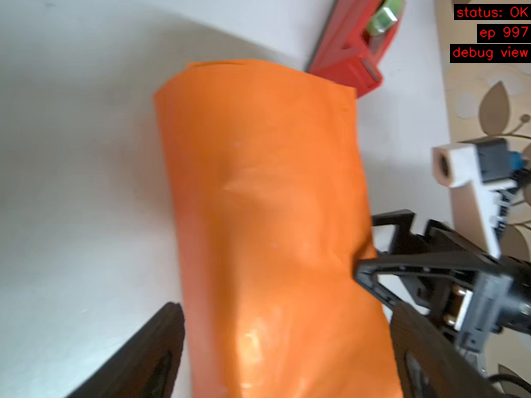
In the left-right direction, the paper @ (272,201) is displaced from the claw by 8 millimeters left.
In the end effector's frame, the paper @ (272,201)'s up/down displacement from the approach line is 8 millimeters up.
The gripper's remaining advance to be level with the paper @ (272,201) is 62 millimeters.
